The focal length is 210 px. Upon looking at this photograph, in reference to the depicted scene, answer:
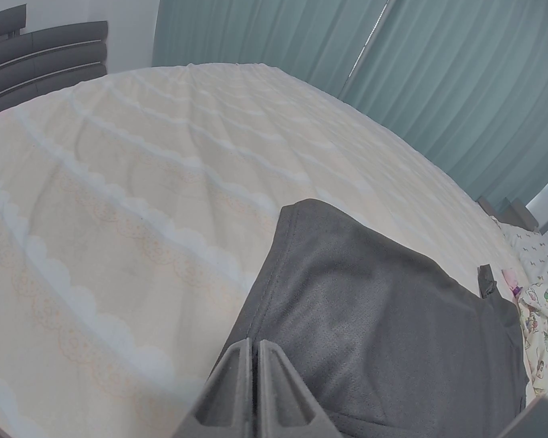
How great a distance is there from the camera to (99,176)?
0.15 metres

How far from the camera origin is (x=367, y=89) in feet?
3.88

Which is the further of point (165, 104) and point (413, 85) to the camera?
point (413, 85)

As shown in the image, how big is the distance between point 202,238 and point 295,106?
1.576 feet

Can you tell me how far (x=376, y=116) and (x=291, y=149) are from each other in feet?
4.27

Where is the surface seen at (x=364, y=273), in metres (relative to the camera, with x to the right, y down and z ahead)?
(0.079, 0.045, 0.170)

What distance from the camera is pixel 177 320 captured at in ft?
0.34

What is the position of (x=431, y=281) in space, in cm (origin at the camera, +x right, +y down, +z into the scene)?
(18.6, 6.8, 20.6)

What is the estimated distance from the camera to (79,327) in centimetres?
7.5

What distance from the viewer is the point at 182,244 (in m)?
0.14

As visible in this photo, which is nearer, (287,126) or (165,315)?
(165,315)

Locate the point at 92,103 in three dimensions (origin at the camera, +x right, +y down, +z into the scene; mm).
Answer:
(-263, -181, 221)

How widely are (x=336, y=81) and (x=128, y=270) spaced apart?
1.54 metres

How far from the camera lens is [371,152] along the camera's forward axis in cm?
48.6

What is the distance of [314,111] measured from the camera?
21.79 inches

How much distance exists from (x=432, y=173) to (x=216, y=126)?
2.817 feet

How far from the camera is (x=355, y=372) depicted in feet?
0.36

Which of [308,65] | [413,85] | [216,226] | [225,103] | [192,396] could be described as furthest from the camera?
[308,65]

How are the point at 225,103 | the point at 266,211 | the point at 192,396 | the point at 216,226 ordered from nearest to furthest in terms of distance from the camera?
the point at 192,396
the point at 216,226
the point at 266,211
the point at 225,103

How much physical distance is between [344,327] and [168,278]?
0.12 m

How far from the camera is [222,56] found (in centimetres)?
137.3

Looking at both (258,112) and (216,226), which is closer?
(216,226)

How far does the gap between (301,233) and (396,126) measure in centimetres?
147.2
